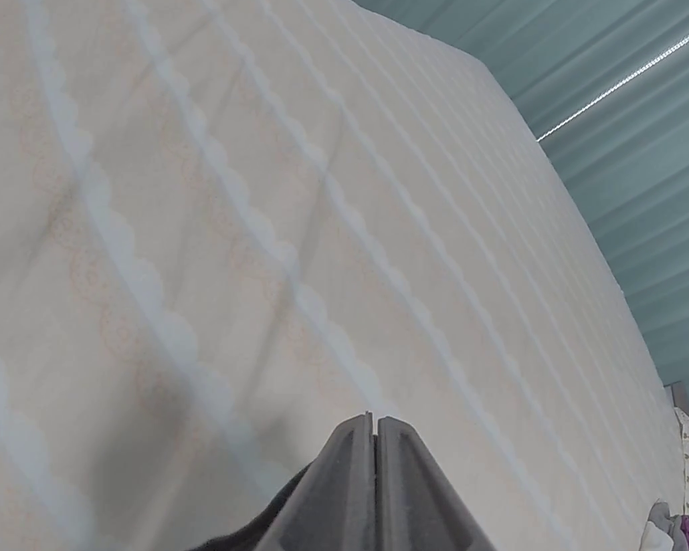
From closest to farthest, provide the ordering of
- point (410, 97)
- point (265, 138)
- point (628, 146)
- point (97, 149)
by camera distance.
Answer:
point (97, 149)
point (265, 138)
point (410, 97)
point (628, 146)

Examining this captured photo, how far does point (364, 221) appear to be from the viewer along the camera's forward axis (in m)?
0.26

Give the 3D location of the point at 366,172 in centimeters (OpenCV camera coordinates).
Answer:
(1.9, -8.9, 29.3)

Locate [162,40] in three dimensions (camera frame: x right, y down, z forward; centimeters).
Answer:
(-13.9, -17.0, 20.9)

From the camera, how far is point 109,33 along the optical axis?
18.1cm

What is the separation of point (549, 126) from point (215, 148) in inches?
55.37

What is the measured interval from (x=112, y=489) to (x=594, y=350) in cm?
64.8

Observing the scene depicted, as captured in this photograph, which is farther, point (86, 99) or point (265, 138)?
point (265, 138)

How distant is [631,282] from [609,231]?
0.25 m

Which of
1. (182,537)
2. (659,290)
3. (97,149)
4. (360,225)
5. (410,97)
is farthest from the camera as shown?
(659,290)

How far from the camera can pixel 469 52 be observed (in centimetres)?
124.8

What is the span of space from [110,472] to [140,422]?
24 mm

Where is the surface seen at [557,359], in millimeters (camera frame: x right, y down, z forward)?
(270, 112, 391)

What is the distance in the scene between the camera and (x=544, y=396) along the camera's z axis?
1.101 feet

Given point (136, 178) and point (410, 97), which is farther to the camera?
point (410, 97)

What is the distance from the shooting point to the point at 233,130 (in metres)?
0.22

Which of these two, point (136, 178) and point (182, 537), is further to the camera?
point (136, 178)

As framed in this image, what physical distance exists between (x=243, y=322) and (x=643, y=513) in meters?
0.74

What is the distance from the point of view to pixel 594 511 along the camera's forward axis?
0.31 meters

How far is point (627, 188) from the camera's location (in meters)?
1.06

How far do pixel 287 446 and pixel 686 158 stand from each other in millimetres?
1555

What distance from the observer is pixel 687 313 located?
1.06 m

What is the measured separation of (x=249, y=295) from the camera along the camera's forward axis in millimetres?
183
